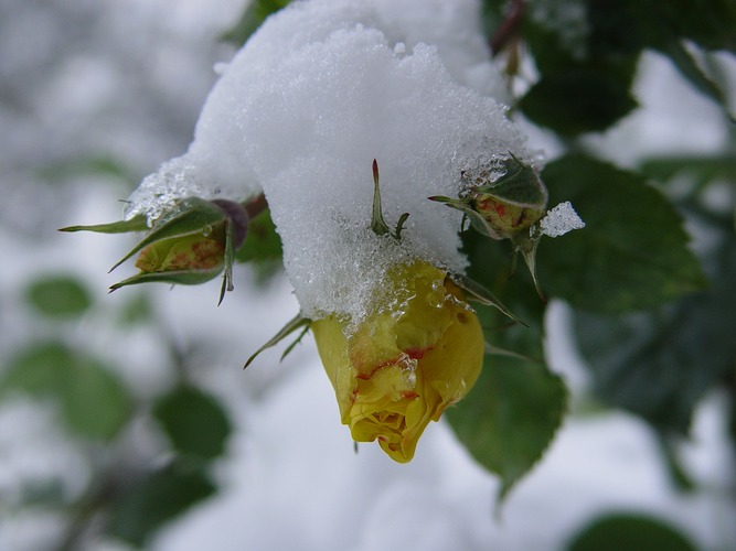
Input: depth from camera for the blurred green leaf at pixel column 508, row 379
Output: 25 cm.
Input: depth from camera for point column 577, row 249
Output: 25 cm.
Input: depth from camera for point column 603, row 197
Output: 25 cm.
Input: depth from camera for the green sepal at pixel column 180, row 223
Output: 19 cm.
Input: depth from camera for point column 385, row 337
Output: 17 cm.
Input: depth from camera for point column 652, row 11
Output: 26 cm.
